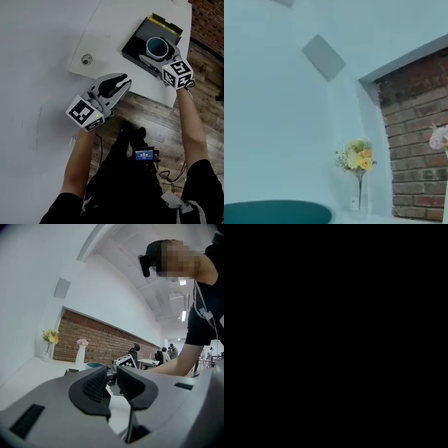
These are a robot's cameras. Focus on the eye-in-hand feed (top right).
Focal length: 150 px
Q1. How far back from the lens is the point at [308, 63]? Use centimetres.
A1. 84.8 cm from the camera.

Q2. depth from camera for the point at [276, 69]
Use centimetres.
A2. Maybe 66.2 cm.

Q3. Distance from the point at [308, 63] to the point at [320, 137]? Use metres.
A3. Straight line: 0.417 m.

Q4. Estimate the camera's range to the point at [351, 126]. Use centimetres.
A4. It's about 75.1 cm away.

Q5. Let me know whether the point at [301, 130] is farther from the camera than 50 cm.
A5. yes

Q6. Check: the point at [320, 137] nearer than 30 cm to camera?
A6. no

